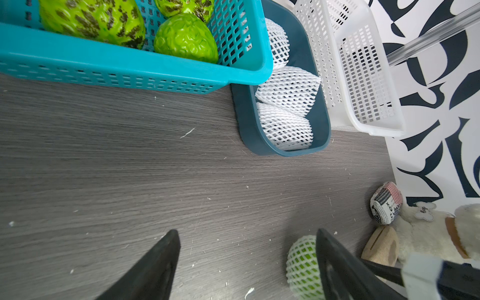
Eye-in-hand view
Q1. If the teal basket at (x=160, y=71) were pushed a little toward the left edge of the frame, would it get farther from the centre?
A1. Yes

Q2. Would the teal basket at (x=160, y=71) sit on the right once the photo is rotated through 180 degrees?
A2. Yes

